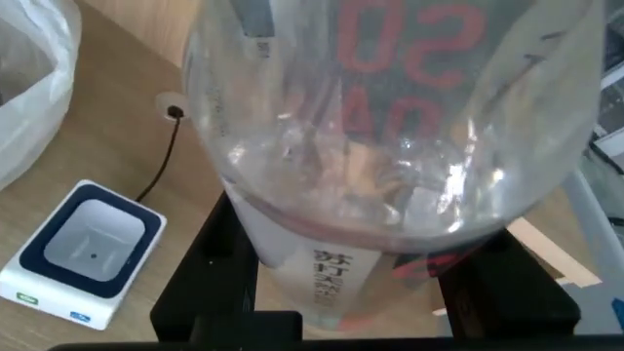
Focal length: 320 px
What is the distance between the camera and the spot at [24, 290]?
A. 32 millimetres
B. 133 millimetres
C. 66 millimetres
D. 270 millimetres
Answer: D
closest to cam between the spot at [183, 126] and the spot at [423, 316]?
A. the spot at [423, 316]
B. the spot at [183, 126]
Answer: B
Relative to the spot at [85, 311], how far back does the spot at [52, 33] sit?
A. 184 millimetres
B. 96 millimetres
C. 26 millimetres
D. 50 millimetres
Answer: B
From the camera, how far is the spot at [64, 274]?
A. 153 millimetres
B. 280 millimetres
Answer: B
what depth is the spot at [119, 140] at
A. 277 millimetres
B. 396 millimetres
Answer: B
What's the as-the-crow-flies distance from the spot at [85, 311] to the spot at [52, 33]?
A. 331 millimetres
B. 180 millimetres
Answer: A
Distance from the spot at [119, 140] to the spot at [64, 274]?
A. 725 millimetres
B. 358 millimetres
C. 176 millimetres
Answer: C
